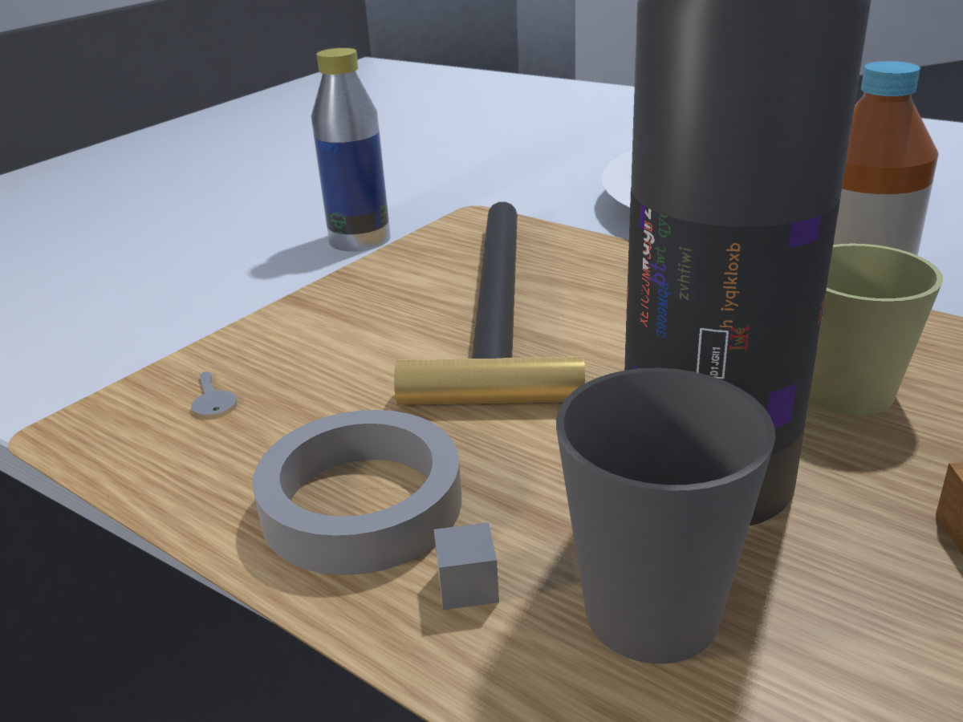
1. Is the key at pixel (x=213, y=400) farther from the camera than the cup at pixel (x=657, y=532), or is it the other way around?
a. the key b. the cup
a.
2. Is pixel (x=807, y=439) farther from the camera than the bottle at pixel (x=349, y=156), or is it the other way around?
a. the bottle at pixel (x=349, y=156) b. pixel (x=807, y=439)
a.
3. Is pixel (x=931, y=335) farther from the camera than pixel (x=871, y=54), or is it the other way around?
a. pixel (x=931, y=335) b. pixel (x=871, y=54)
b.
